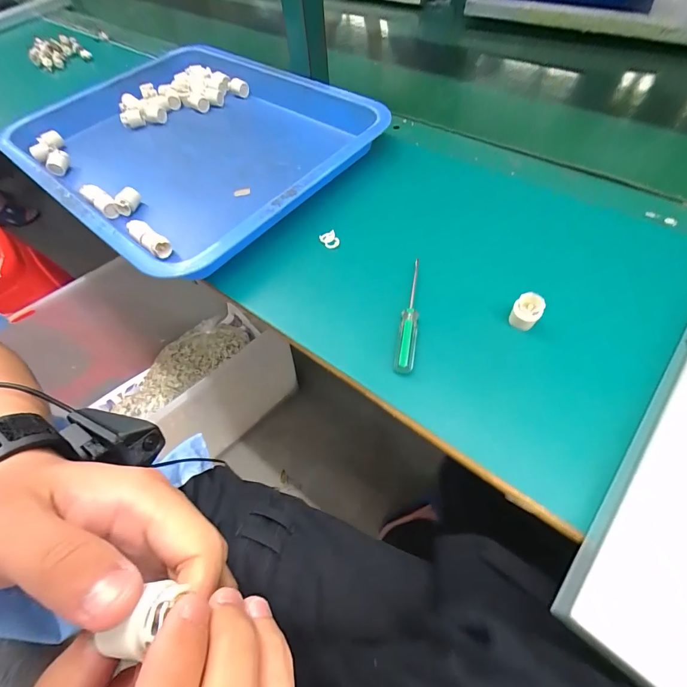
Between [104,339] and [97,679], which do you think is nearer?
[97,679]

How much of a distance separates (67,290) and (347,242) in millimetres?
827

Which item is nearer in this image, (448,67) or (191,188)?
(191,188)

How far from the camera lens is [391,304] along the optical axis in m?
0.642

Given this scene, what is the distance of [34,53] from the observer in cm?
67.8

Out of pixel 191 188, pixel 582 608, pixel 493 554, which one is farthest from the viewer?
pixel 191 188

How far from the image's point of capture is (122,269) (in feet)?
3.066

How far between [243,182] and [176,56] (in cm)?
50.3

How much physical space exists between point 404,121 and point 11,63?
2.651 feet

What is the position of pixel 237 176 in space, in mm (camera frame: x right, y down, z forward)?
(-140, -220, 460)

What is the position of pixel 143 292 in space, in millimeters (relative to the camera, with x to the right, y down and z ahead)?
(-566, -143, 989)

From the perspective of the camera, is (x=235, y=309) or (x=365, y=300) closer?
(x=365, y=300)

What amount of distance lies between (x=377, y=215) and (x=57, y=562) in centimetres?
48.4

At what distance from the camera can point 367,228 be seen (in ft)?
1.667

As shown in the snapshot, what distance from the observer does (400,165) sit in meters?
0.469

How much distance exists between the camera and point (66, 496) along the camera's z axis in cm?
13.9

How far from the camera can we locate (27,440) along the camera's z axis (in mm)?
181

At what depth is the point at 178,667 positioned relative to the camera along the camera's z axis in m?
0.098

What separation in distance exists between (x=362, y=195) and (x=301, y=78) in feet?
0.602

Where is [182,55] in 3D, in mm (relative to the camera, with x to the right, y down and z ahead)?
(-315, -564, 687)

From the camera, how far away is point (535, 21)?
61.7 cm

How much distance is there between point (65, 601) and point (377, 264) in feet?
1.749

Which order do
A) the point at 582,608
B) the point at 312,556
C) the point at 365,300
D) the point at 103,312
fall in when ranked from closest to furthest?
1. the point at 582,608
2. the point at 312,556
3. the point at 365,300
4. the point at 103,312
